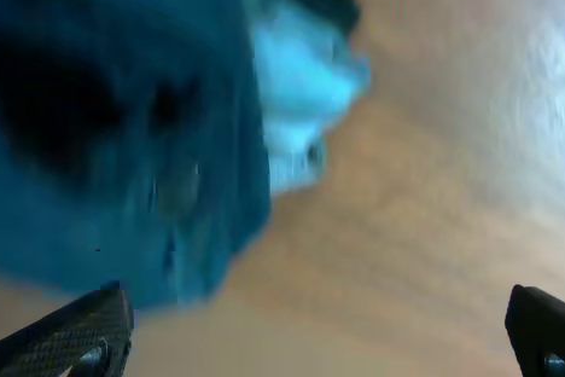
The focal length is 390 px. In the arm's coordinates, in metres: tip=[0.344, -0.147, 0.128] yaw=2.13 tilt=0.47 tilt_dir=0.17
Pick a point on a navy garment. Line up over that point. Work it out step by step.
Navy garment: at (64, 239)
Going straight down, the gripper lands at: (386, 14)
Error right in the picture ≈ -0.127 m
Error up in the picture ≈ -0.064 m
Picture right, in the arm's axes = (cos(yaw), sin(yaw)) = (cos(2.13), sin(2.13)) = (-0.531, 0.848)
Picture up, in the arm's axes = (-sin(yaw), cos(yaw)) = (-0.848, -0.531)
Move = error right × picture right + error up × picture up = -0.127 × (-0.531, 0.848) + (-0.064) × (-0.848, -0.531) = (0.122, -0.074) m
Target = tip + move = (0.344, -0.147) + (0.122, -0.074) = (0.466, -0.221) m
Length of the move = √(0.122² + (-0.074)²) = 0.143 m
Lined up before moving (within 0.02 m)? 0.143 ≥ 0.02, so no
